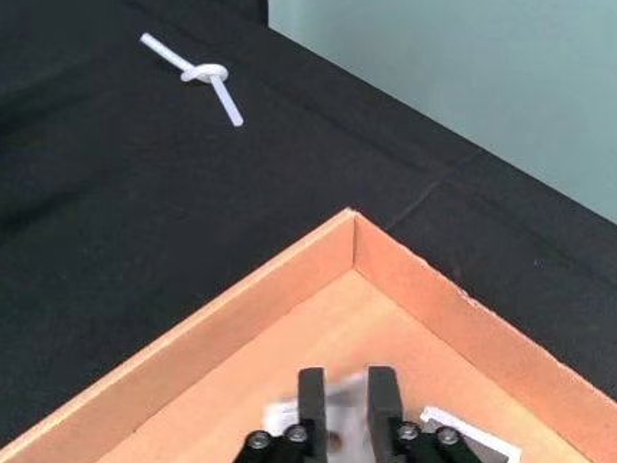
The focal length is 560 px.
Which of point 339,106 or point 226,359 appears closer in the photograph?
point 226,359

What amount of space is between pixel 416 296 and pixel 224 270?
0.100m

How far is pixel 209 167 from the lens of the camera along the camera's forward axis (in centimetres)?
34.8

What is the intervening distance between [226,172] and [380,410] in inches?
8.77

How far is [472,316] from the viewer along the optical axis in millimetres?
244

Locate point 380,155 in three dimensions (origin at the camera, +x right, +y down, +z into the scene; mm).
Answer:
(46, -49, 356)

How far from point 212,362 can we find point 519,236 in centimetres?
17.9

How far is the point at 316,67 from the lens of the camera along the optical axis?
41.9 centimetres

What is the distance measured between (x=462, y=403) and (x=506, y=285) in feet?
0.241

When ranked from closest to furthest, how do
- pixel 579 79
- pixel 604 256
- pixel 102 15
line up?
pixel 604 256 < pixel 102 15 < pixel 579 79

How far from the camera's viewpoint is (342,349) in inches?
10.43

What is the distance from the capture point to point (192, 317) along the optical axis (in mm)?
230

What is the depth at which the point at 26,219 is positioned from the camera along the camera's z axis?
318 millimetres

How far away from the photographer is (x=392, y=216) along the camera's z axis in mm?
322

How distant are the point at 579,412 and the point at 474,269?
92mm

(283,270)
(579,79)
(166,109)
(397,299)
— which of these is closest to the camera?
(283,270)

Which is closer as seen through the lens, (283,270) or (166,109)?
(283,270)

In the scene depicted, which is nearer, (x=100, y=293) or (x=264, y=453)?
(x=264, y=453)

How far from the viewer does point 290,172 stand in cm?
34.6

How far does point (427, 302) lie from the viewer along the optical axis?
263 mm

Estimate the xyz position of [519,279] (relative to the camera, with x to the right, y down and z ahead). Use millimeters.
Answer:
(110, 25, 295)

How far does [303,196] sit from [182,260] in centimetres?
8.0

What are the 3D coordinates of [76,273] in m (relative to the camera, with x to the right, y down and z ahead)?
(-0.122, 0.022, 0.295)
